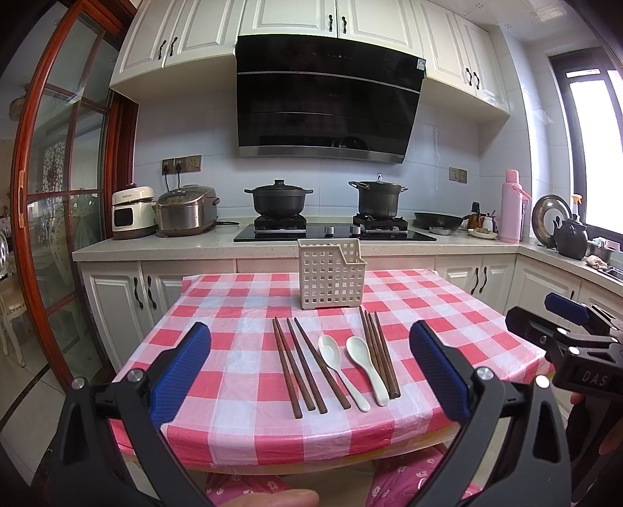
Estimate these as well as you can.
the depth at the pink flask at (514,207)? Round it. -> 89 cm.
Check: the white perforated utensil basket at (331,275) nearer than 89 cm to camera? (yes/no) -> Yes.
How far off is the red-and-white checked table at (218,312) from whoever took this picture? Round it. -> 51 cm.
When you look at this photo, can you tell me which of the two, point (502,352) or point (492,155), is positioned farther away from the camera that took it? -> Point (492,155).
Estimate how far the pink flask at (514,207) lies from the red-and-white checked table at (218,312) in the physical scene. Round it. -> 137 cm.
Is point (417,336) further back in the scene than point (147,101)? (yes/no) -> No.
